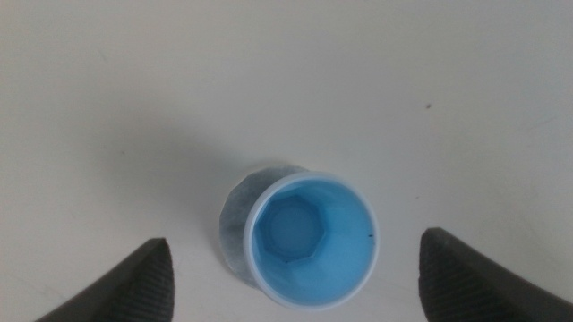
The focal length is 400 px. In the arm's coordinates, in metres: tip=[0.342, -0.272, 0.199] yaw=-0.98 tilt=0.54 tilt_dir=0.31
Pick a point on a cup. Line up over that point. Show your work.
Cup: pixel (299, 226)
Spot straight below the gripper: (260, 236)
Error right in the picture ≈ 0.027 m
Error up in the picture ≈ 0.006 m
Picture right, in the arm's axes = (cos(yaw), sin(yaw)) = (cos(-0.98), sin(-0.98)) = (0.557, -0.830)
Picture up, in the arm's axes = (-sin(yaw), cos(yaw)) = (0.830, 0.557)
Move = error right * picture right + error up * picture up = 0.027 * (0.557, -0.830) + 0.006 * (0.830, 0.557) = (0.020, -0.019) m
Goal = tip + move = (0.342, -0.272) + (0.020, -0.019) = (0.362, -0.291) m
Distance to move = sqrt(0.020^2 + (-0.019)^2) = 0.028 m
Lined up before the move (within 0.02 m)? 0.028 >= 0.02, so no
